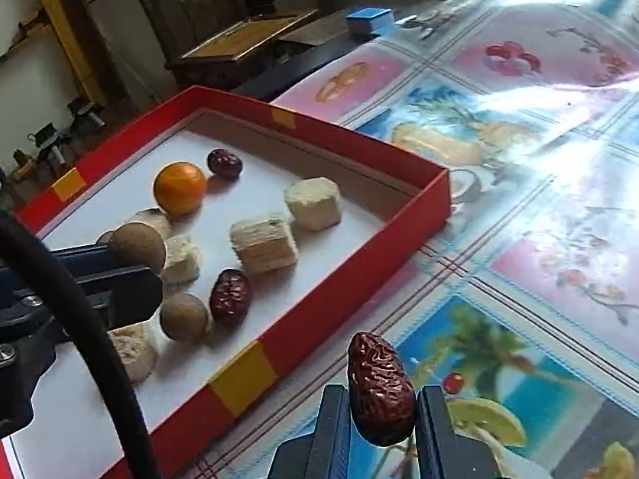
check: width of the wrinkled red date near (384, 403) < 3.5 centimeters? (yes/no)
yes

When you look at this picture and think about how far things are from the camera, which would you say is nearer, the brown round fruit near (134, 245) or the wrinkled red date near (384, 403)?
the wrinkled red date

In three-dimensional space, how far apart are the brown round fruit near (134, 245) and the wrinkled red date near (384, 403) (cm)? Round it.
10 centimeters

